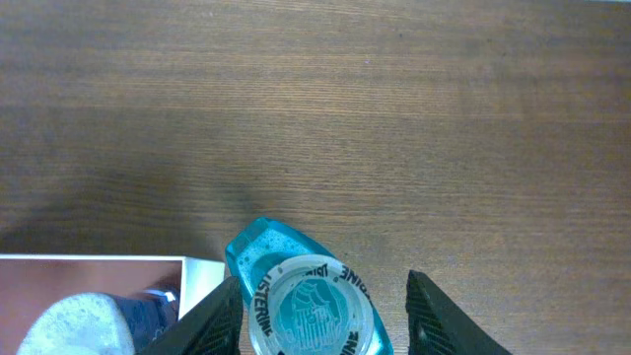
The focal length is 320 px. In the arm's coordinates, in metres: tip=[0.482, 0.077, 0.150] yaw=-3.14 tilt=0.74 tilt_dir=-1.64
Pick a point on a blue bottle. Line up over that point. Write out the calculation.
Blue bottle: pixel (281, 299)
Spot straight below the gripper: (312, 294)
Gap right in the picture ≈ -0.009 m
Gap up in the picture ≈ -0.001 m
Picture right, in the arm's axes = (cos(yaw), sin(yaw)) = (cos(-3.14), sin(-3.14)) = (-1.000, -0.002)
Picture up, in the arm's axes = (-sin(yaw), cos(yaw)) = (0.002, -1.000)
Move = gap right * picture right + gap up * picture up = -0.009 * (-1.000, -0.002) + (-0.001) * (0.002, -1.000) = (0.009, 0.001) m
Goal = tip + move = (0.482, 0.077) + (0.009, 0.001) = (0.491, 0.078) m
Distance to move = sqrt(0.009^2 + 0.001^2) = 0.009 m
Lined up to begin with (within 0.02 m)? 0.009 < 0.02, so yes
